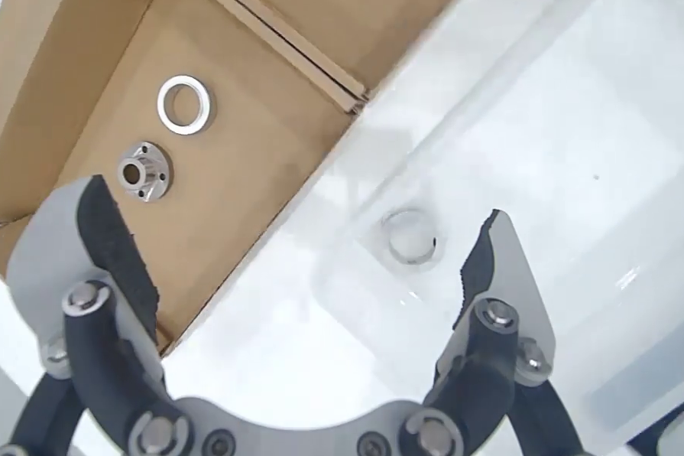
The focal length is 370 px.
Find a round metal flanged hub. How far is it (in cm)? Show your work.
Location: (144, 175)
Edges: (126, 192), (165, 154)
Apparent size = √((165 - 126)² + (192 - 154)²) = 54 px
Real size ≈ 4.8 cm
Depth = focal length × real size / apparent size = 370 × 4.8 / 54 = 32.9 cm
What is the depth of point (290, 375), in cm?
34.5
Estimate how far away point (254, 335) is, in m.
0.346
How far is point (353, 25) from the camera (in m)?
0.274
